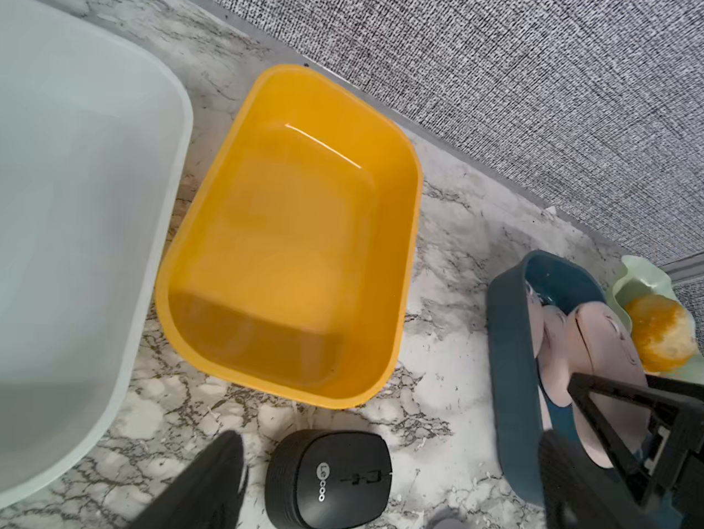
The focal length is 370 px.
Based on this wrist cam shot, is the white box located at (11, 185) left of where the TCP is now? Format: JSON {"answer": true}
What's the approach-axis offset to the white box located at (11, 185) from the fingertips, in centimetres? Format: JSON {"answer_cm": 15.8}
